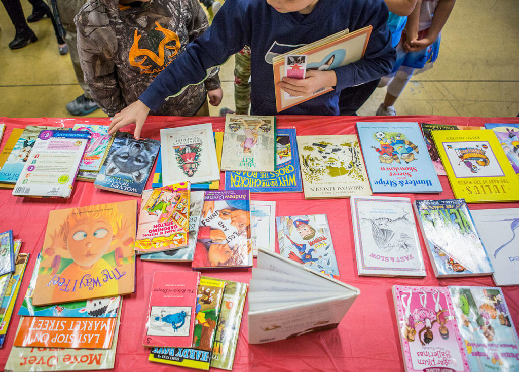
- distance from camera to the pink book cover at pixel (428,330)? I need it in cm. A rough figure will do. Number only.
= 85
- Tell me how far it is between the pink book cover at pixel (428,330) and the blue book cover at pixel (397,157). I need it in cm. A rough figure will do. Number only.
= 49
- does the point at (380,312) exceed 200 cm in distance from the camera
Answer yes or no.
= No
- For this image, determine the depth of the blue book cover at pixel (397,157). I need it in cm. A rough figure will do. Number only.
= 111
